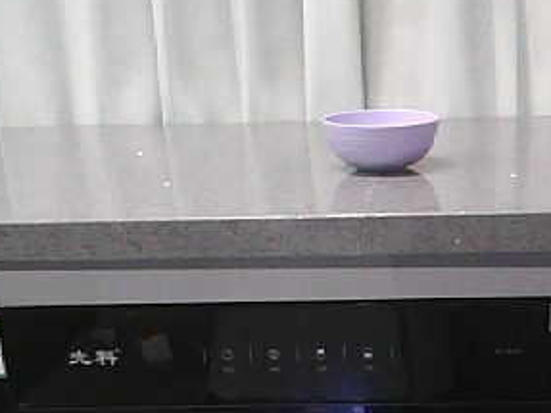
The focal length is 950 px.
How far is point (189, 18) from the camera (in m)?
1.47
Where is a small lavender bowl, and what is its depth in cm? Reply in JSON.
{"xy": [371, 139], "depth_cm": 101.7}
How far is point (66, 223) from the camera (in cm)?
90.0
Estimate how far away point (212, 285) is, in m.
0.92
